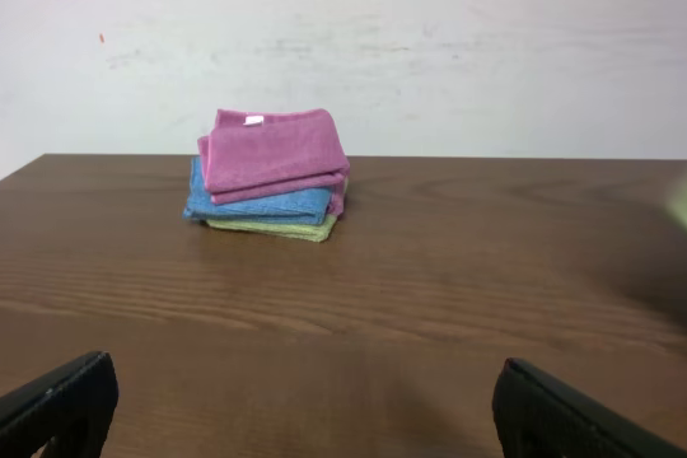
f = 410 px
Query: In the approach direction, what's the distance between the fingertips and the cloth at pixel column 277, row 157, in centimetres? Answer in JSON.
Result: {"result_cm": 33.5}
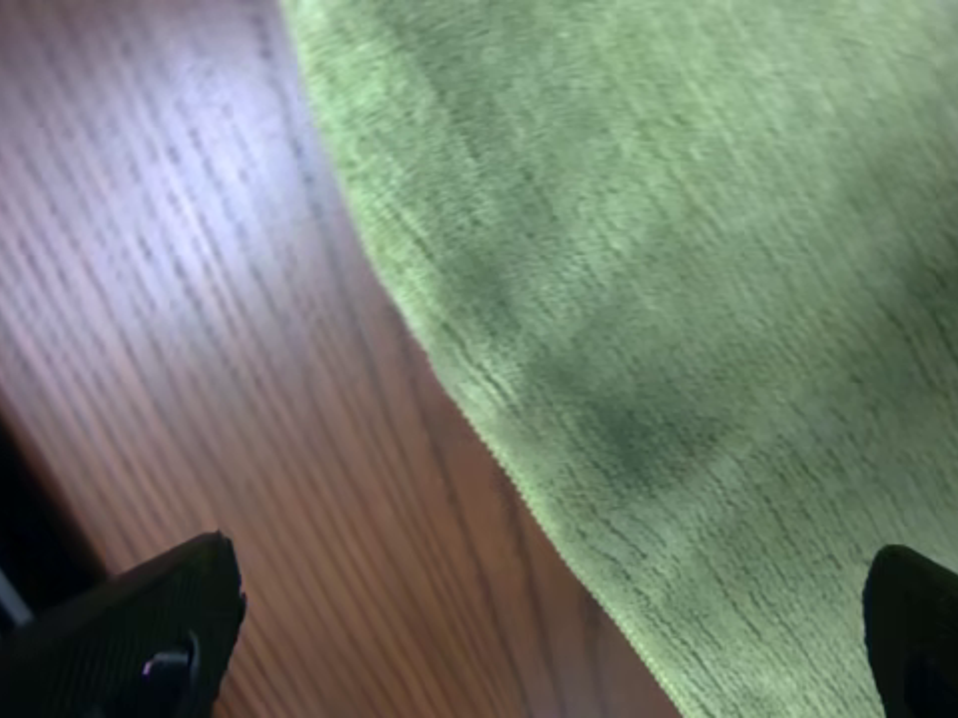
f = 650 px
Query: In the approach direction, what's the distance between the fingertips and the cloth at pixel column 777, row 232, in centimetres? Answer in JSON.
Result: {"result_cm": 8.5}
